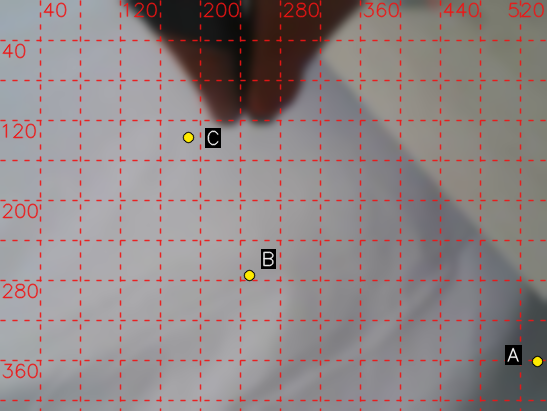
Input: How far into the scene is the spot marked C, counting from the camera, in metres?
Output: 0.857m
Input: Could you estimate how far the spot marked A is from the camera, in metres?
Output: 0.688m
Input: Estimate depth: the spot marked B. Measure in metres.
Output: 0.756m
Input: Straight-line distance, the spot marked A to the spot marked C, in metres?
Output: 0.591m
